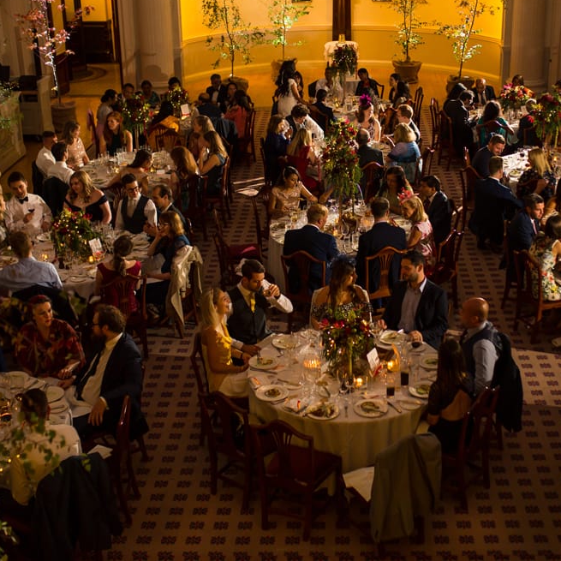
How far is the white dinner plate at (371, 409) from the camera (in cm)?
617.6
